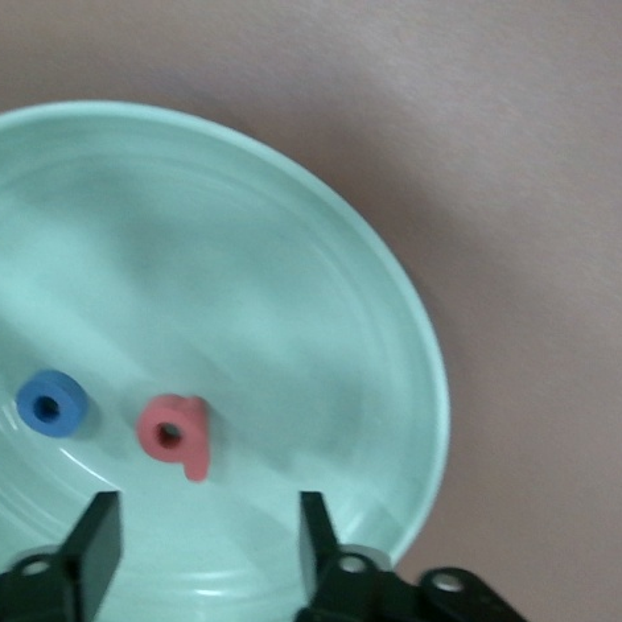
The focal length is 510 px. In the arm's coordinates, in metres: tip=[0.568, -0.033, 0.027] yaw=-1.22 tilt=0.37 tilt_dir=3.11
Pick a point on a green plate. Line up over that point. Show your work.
Green plate: pixel (128, 247)
Where the gripper would land: (223, 456)
Gap right in the picture ≈ -0.029 m
Gap up in the picture ≈ 0.079 m
Picture right, in the arm's axes = (cos(yaw), sin(yaw)) = (cos(-1.22), sin(-1.22)) = (0.344, -0.939)
Picture up, in the arm's axes = (-sin(yaw), cos(yaw)) = (0.939, 0.344)
Move = gap right * picture right + gap up * picture up = -0.029 * (0.344, -0.939) + 0.079 * (0.939, 0.344) = (0.064, 0.054) m
Goal = tip + move = (0.568, -0.033) + (0.064, 0.054) = (0.632, 0.021) m
Length of the move = sqrt(0.064^2 + 0.054^2) = 0.084 m
Already lined up (within 0.02 m)? 0.084 >= 0.02, so no
